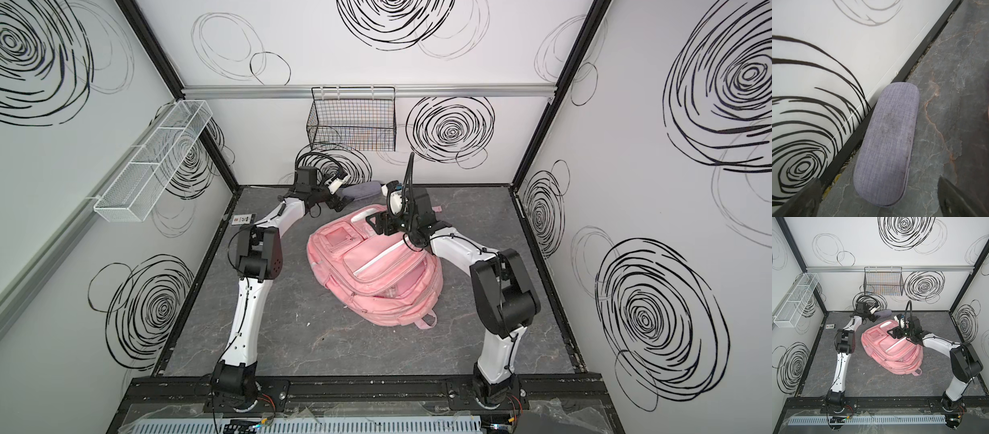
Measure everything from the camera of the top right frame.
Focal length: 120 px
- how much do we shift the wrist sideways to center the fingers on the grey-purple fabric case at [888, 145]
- 1.1 cm to the right.
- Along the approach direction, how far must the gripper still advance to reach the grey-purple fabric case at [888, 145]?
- 5.4 cm.
